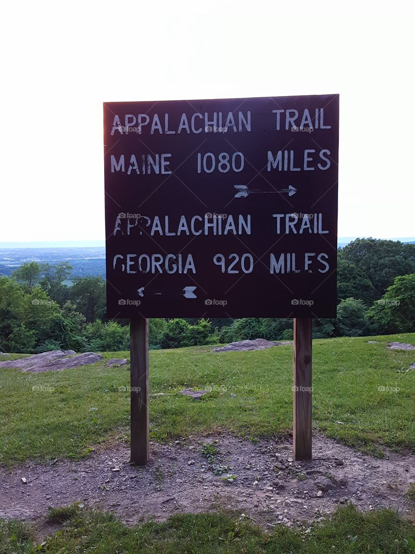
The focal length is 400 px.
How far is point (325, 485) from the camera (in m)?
4.29
